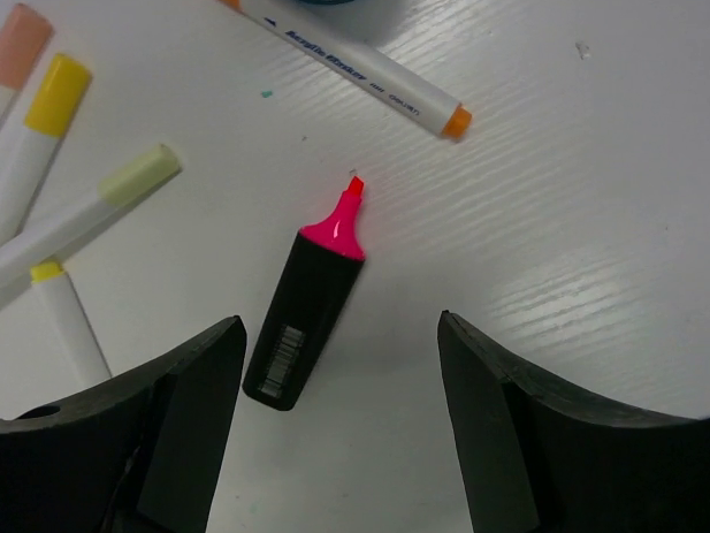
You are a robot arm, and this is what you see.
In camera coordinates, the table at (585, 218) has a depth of 17 centimeters.
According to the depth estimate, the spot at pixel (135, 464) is 8 centimeters from the camera.
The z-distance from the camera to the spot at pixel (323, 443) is 20 centimeters.
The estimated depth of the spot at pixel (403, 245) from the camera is 18 centimeters.
